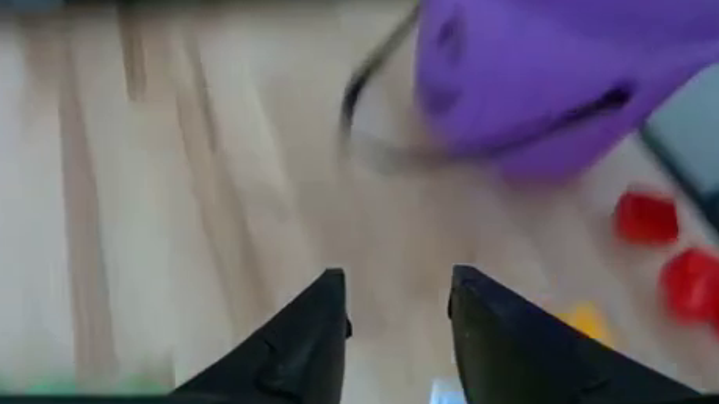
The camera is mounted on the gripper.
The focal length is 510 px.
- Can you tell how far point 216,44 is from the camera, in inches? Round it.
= 16
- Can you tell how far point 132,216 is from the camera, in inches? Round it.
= 12
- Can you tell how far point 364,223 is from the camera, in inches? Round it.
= 13
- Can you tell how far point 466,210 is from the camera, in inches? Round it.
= 14
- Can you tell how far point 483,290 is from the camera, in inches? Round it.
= 4
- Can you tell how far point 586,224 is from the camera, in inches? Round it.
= 14
